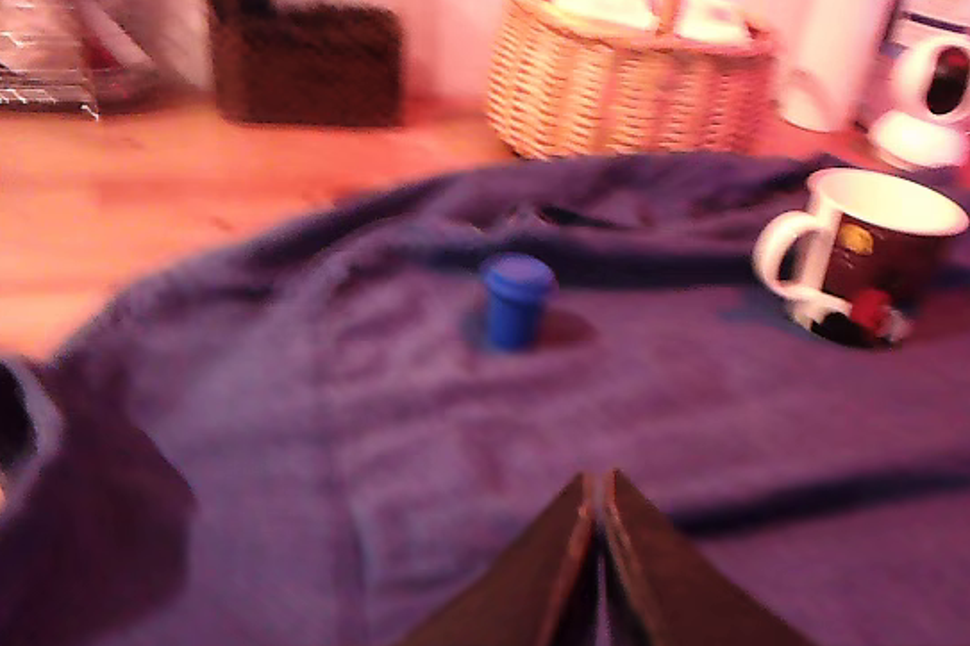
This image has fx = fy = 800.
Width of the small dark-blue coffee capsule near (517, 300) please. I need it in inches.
About 1.2 inches across.

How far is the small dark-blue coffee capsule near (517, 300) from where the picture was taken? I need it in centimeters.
Approximately 39.1 centimeters.

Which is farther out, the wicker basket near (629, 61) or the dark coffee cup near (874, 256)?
That's the wicker basket.

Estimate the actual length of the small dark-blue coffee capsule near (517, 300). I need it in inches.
Looks like 1.9 inches.

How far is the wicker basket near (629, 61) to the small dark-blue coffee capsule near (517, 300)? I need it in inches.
About 9.6 inches.

